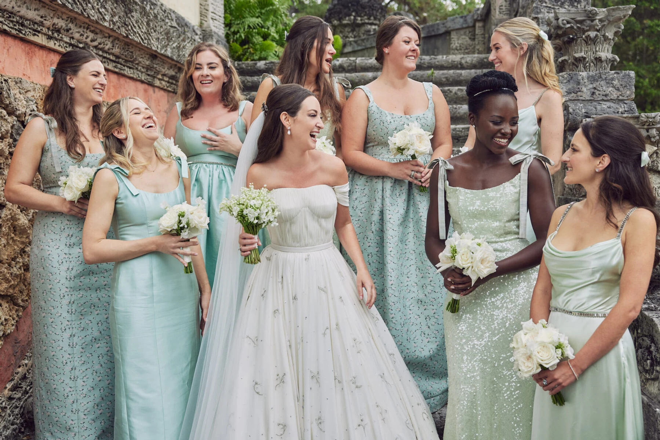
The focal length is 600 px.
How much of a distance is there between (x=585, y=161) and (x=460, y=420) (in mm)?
1336

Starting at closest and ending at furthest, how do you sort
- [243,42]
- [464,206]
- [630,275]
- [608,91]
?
[630,275]
[464,206]
[608,91]
[243,42]

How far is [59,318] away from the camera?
11.7ft

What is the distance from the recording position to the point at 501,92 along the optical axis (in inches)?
112

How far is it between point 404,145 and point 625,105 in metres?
2.02

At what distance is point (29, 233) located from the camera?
13.2 feet

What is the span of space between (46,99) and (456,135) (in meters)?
4.34

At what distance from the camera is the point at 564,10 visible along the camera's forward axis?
4754 millimetres

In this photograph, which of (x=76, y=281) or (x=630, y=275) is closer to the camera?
(x=630, y=275)

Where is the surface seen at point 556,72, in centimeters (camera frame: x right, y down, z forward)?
(199, -130, 525)

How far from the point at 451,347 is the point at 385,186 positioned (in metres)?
1.35

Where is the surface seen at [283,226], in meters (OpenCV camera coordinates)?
(-0.26, 0.03, 3.35)

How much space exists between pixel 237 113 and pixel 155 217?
4.44ft

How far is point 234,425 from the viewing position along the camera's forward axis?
294 cm

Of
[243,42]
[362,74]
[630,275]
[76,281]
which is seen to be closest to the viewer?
[630,275]

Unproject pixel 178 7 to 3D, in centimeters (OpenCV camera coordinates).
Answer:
(-172, -241, 678)

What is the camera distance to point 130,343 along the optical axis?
320cm

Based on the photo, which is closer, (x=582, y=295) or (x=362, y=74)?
(x=582, y=295)

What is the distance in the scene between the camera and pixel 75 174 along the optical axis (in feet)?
11.1

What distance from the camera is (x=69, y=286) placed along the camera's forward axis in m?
3.61

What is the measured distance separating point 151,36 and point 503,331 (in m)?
4.26

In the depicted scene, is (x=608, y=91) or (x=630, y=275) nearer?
(x=630, y=275)

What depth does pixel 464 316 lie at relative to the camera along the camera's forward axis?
299 centimetres
